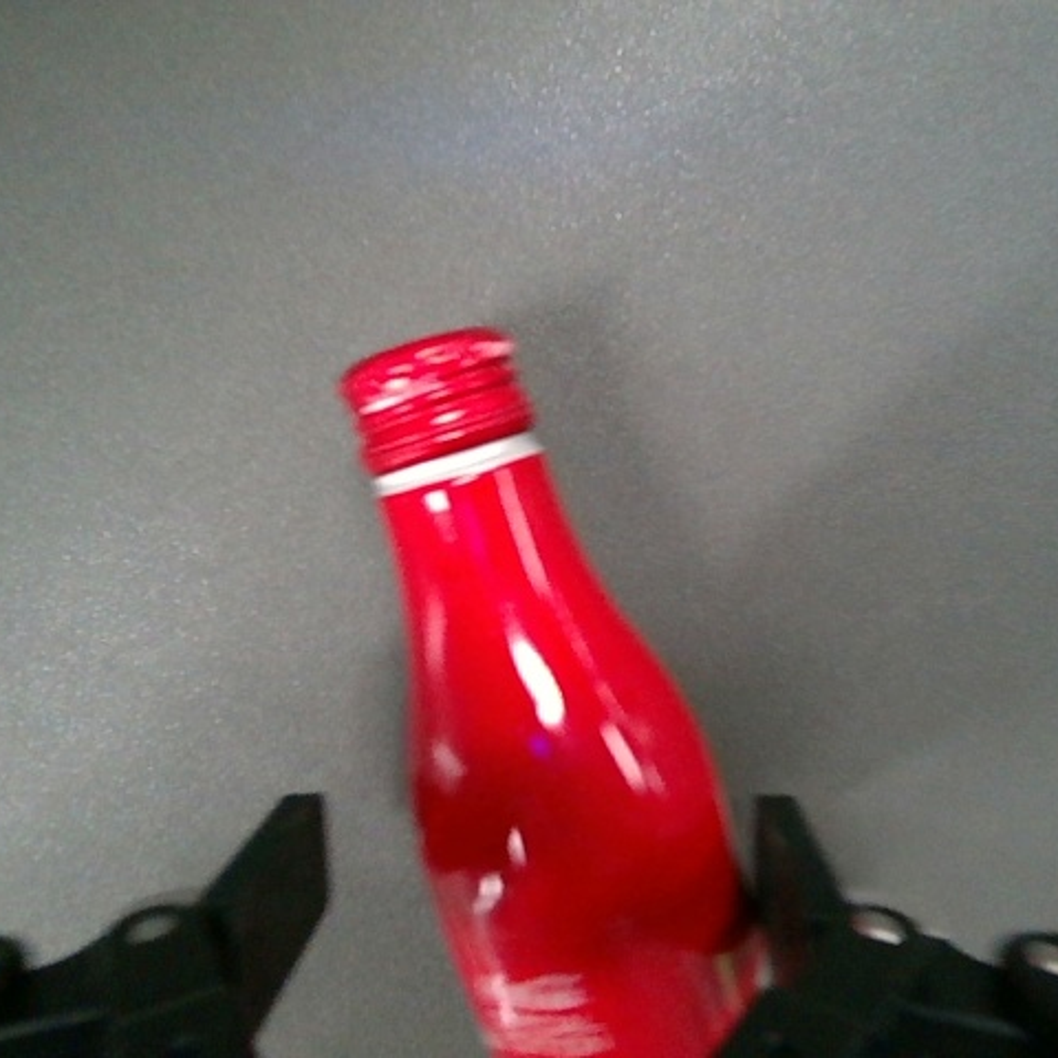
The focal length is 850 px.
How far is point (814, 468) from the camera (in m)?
0.161
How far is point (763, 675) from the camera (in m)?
0.167
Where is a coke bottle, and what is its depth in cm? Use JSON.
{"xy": [567, 799], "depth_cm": 13.5}
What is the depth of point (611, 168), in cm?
15.4
